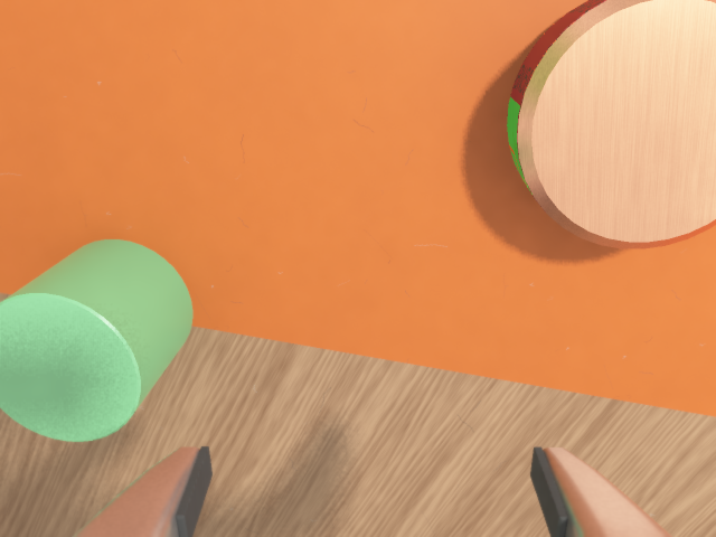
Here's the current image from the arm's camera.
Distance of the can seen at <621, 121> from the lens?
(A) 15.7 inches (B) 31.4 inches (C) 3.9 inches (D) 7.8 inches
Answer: D
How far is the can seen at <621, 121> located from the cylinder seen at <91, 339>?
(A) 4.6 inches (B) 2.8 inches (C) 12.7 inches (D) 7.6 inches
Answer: D
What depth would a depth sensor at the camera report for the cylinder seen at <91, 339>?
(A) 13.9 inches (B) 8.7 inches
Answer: B
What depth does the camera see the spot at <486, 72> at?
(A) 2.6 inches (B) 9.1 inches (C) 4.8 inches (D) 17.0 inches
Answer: B
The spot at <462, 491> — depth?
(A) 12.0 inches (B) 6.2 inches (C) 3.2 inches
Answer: A
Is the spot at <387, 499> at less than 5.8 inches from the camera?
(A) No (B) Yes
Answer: A
